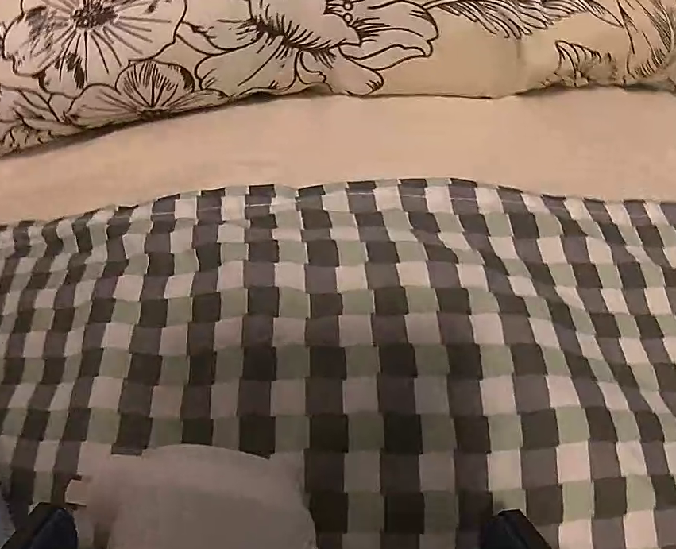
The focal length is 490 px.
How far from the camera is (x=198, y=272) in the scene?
15.6cm

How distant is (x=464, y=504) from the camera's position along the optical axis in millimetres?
106

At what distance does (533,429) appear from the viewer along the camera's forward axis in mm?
117

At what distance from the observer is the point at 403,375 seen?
12.8 centimetres

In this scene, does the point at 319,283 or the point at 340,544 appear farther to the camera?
the point at 319,283

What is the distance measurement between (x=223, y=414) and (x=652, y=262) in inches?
6.33

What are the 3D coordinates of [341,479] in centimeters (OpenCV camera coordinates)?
(0.2, 4.9, 11.1)

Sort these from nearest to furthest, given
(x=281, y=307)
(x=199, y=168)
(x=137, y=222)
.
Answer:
1. (x=281, y=307)
2. (x=137, y=222)
3. (x=199, y=168)

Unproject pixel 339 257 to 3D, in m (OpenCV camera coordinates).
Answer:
(0.001, -0.005, 0.156)

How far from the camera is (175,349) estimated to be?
139 mm

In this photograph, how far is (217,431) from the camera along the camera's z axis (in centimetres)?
12.1

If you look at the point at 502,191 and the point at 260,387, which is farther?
the point at 502,191

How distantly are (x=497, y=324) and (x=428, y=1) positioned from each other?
196mm

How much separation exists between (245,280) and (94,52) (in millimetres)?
169

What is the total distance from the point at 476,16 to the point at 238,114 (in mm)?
147

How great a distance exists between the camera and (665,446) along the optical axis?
112 millimetres

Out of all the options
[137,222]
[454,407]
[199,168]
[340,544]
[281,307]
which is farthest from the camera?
[199,168]

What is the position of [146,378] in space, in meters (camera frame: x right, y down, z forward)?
(-0.056, 0.029, 0.133)

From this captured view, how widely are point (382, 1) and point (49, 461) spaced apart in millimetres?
259

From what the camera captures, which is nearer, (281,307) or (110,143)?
(281,307)

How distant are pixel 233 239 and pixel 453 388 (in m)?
0.09

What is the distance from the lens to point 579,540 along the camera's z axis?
0.10m

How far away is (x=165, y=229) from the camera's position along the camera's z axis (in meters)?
0.17
